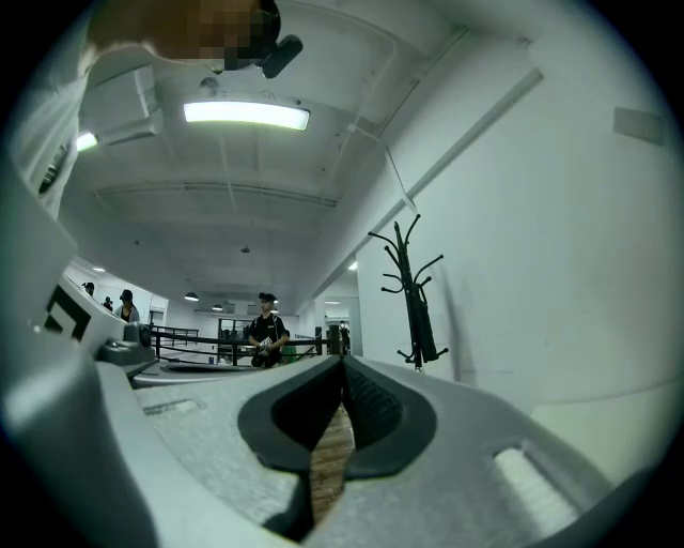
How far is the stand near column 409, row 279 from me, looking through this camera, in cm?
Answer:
It's about 77.6 cm away.
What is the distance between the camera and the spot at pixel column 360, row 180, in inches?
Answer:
The depth is 84.3 in.
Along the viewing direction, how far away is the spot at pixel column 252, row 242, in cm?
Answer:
About 451.9 cm from the camera.
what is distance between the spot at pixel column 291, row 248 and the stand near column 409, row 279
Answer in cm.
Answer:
~483.8 cm
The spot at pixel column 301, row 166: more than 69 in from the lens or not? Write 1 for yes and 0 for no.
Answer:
1
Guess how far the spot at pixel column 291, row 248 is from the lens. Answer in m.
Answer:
5.095 m.
